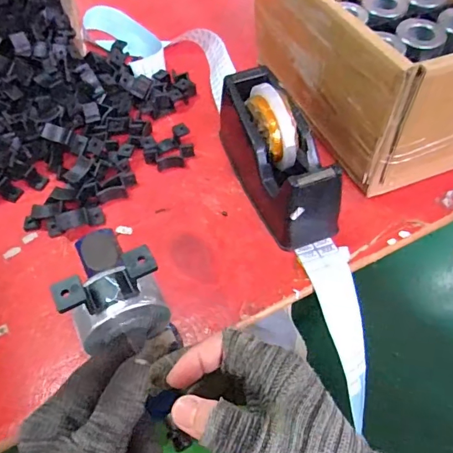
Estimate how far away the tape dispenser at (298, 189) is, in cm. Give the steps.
Opposite edges: (231, 74), (327, 238)
Real size ~ 21.7 cm
Size in the image = sqrt((327 - 231)**2 + (238 - 74)**2) = 190 px
Focal length ~ 440 px
Distance from the camera = focal length * real size / size in the image = 440 * 21.7 / 190 = 50.3 cm
